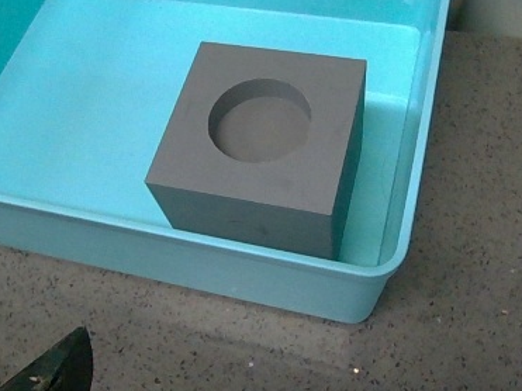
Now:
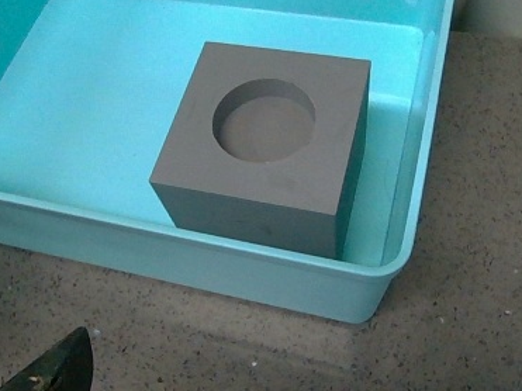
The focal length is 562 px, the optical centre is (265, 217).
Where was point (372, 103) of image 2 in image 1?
[368, 102]
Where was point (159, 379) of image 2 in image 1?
[156, 379]
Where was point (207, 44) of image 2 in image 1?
[203, 44]
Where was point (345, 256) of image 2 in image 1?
[341, 256]
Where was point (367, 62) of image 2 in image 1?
[363, 62]
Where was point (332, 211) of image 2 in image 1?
[328, 211]
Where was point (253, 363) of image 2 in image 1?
[250, 364]
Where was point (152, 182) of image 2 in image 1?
[148, 182]
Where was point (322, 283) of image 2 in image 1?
[318, 283]
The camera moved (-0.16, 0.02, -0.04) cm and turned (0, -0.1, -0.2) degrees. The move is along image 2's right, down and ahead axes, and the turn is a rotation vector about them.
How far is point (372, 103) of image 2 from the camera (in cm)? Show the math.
In image 1: (368, 102)
Lens distortion: small
Corrected for the turn = (368, 102) rotated by (0, 0.1, 0.2) degrees = (369, 102)
Parallax in x = 369 - 372 = -3 px, too small to triangulate
Depth: about 37.0 cm
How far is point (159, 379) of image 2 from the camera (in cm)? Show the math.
In image 1: (156, 379)
Lens distortion: small
Corrected for the turn = (156, 379) rotated by (0, 0.1, 0.2) degrees = (156, 379)
Parallax in x = 156 - 159 = -3 px, too small to triangulate
Depth: about 30.3 cm
